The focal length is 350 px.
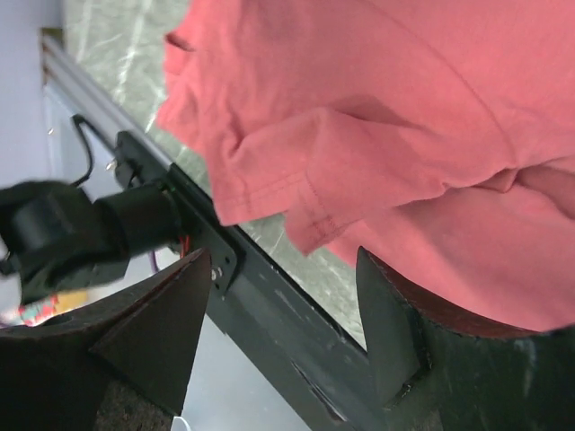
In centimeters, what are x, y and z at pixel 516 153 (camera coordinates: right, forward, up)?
(10.1, 15.9, 2.8)

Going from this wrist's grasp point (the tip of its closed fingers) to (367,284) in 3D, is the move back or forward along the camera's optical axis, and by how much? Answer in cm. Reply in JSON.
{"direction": "back", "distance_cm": 2.5}

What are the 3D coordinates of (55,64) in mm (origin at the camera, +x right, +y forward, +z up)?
(-299, 437, 187)

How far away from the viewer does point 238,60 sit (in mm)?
242

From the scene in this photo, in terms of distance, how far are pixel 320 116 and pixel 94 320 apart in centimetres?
15.3

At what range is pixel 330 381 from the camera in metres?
0.287

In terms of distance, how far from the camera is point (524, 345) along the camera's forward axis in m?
0.042

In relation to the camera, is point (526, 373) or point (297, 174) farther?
point (297, 174)

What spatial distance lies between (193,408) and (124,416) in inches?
18.78

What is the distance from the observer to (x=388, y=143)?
0.595 feet

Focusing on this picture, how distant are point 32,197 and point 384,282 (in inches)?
10.33

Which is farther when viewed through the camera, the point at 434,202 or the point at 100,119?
the point at 100,119

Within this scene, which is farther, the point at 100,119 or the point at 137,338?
the point at 100,119

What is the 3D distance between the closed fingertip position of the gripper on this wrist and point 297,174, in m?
0.091

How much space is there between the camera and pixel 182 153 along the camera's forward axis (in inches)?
12.86

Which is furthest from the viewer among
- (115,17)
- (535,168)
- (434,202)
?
(115,17)

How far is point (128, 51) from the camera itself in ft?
1.083

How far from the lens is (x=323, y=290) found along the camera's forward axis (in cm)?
26.5

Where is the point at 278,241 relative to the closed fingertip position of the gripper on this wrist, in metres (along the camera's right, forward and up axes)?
(-0.007, 0.130, -0.003)

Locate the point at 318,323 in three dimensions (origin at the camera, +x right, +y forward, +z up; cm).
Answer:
(1.9, 27.7, -8.6)

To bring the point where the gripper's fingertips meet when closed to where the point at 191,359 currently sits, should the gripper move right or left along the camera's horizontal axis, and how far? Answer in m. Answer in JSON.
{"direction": "left", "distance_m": 0.030}

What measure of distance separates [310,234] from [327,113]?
0.066 meters

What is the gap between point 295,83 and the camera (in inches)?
8.78

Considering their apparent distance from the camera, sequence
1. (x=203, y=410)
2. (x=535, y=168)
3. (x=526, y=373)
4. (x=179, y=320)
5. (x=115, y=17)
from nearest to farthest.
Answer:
(x=526, y=373) < (x=179, y=320) < (x=535, y=168) < (x=115, y=17) < (x=203, y=410)

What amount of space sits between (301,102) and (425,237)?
11.2cm

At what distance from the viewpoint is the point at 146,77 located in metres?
0.324

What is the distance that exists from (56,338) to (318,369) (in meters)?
0.267
